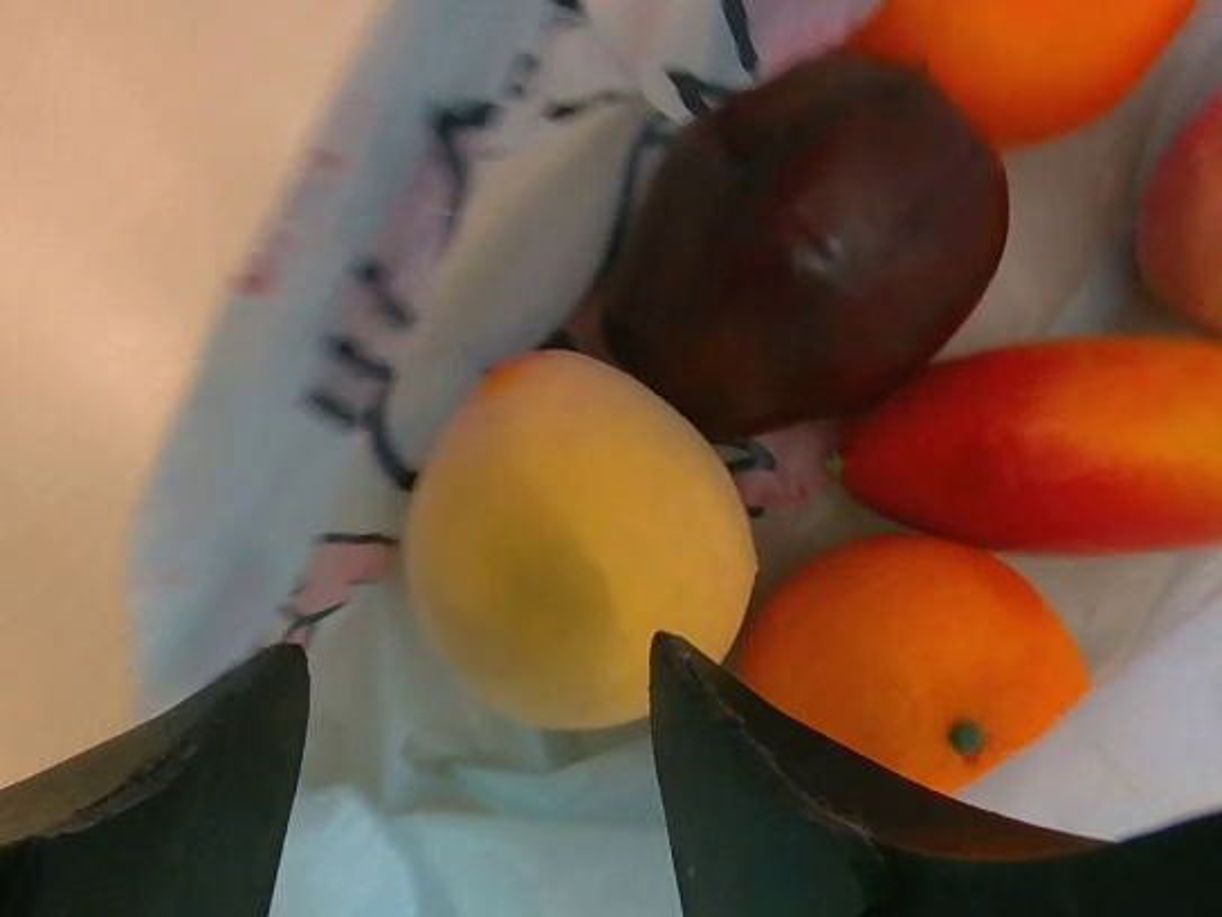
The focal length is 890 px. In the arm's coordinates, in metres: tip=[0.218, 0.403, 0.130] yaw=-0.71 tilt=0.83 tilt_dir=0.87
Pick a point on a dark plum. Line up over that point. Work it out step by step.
Dark plum: at (818, 225)
Going straight down, the gripper lands at: (485, 632)
Error right in the picture ≈ 0.065 m
Error up in the picture ≈ 0.078 m
Picture right, in the arm's axes = (cos(yaw), sin(yaw)) = (cos(-0.71), sin(-0.71)) = (0.758, -0.652)
Picture up, in the arm's axes = (-sin(yaw), cos(yaw)) = (0.652, 0.758)
Move = error right · picture right + error up · picture up = 0.065 · (0.758, -0.652) + 0.078 · (0.652, 0.758) = (0.100, 0.017) m
Goal = tip + move = (0.218, 0.403) + (0.100, 0.017) = (0.318, 0.420) m
Length of the move = √(0.100² + 0.017²) = 0.101 m
Lined up before moving (within 0.02 m)? 0.101 ≥ 0.02, so no
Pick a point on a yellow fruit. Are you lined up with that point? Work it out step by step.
Yellow fruit: at (571, 542)
Going straight down, the gripper lands at: (485, 632)
Error right in the picture ≈ 0.017 m
Error up in the picture ≈ 0.019 m
Picture right, in the arm's axes = (cos(yaw), sin(yaw)) = (cos(-0.71), sin(-0.71)) = (0.758, -0.652)
Picture up, in the arm's axes = (-sin(yaw), cos(yaw)) = (0.652, 0.758)
Move = error right · picture right + error up · picture up = 0.017 · (0.758, -0.652) + 0.019 · (0.652, 0.758) = (0.025, 0.003) m
Goal = tip + move = (0.218, 0.403) + (0.025, 0.003) = (0.243, 0.406) m
Length of the move = √(0.025² + 0.003²) = 0.025 m
Lined up (within 0.02 m)? 0.025 ≥ 0.02, so no
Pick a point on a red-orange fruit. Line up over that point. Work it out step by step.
Red-orange fruit: at (1043, 439)
Going straight down, the gripper lands at: (485, 632)
Error right in the picture ≈ 0.111 m
Error up in the picture ≈ 0.038 m
Picture right, in the arm's axes = (cos(yaw), sin(yaw)) = (cos(-0.71), sin(-0.71)) = (0.758, -0.652)
Picture up, in the arm's axes = (-sin(yaw), cos(yaw)) = (0.652, 0.758)
Move = error right · picture right + error up · picture up = 0.111 · (0.758, -0.652) + 0.038 · (0.652, 0.758) = (0.109, -0.044) m
Goal = tip + move = (0.218, 0.403) + (0.109, -0.044) = (0.327, 0.359) m
Length of the move = √(0.109² + (-0.044)²) = 0.118 m
Lined up before moving (within 0.02 m)? 0.118 ≥ 0.02, so no
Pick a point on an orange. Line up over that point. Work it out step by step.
Orange: at (919, 652)
Going straight down, the gripper lands at: (485, 632)
Error right in the picture ≈ 0.089 m
Error up in the picture ≈ -0.005 m
Picture right, in the arm's axes = (cos(yaw), sin(yaw)) = (cos(-0.71), sin(-0.71)) = (0.758, -0.652)
Picture up, in the arm's axes = (-sin(yaw), cos(yaw)) = (0.652, 0.758)
Move = error right · picture right + error up · picture up = 0.089 · (0.758, -0.652) + (-0.005) · (0.652, 0.758) = (0.064, -0.062) m
Goal = tip + move = (0.218, 0.403) + (0.064, -0.062) = (0.282, 0.341) m
Length of the move = √(0.064² + (-0.062)²) = 0.089 m
Lined up before moving (within 0.02 m)? 0.089 ≥ 0.02, so no
